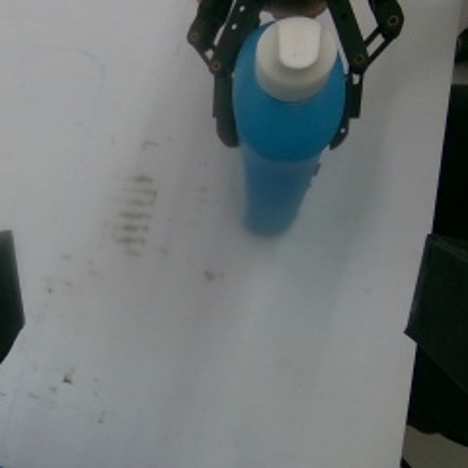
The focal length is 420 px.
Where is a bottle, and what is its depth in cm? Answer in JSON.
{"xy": [291, 80], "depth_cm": 17.2}
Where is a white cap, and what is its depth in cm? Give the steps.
Pixel: (297, 53)
Edges: (256, 59), (336, 59)
Span in the image = 336 - 256 = 80 px
Physical span: about 3.2 cm
Distance = focal length * physical span / span in the image = 420 * 3.2 / 80 = 16.8 cm
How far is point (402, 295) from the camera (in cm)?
32.3
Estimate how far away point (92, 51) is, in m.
0.410
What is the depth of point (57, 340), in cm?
35.4
